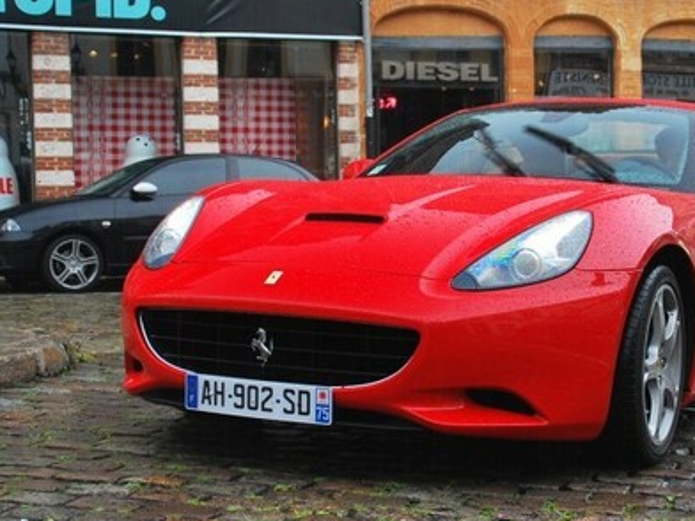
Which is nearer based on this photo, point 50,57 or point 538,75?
point 50,57

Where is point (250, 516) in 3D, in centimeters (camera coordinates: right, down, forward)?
(-31, 82, 390)

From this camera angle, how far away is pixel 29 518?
3935 mm

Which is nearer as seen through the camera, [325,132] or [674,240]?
[674,240]

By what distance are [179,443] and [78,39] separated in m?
15.3

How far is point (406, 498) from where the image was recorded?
412 centimetres

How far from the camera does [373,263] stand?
13.8ft

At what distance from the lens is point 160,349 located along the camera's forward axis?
15.0ft

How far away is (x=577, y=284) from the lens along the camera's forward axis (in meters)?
4.15

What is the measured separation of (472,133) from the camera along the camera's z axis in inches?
222

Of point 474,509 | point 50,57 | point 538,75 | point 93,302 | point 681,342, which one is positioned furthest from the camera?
point 538,75

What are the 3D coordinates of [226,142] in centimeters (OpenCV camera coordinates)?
(-204, -198, 2053)

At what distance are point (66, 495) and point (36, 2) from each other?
15667 millimetres

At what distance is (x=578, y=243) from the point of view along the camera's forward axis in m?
4.25

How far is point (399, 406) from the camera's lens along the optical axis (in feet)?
13.3

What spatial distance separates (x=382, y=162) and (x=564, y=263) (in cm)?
175

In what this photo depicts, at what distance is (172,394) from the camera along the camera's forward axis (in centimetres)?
455

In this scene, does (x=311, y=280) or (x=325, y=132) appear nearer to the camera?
(x=311, y=280)

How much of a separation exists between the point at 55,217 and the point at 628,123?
849 centimetres

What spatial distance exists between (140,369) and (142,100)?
51.5 ft

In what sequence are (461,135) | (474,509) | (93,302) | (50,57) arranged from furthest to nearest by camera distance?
1. (50,57)
2. (93,302)
3. (461,135)
4. (474,509)

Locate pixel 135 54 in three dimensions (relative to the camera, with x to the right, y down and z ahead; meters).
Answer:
(-3.40, -3.33, 19.71)

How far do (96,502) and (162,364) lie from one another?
23.8 inches
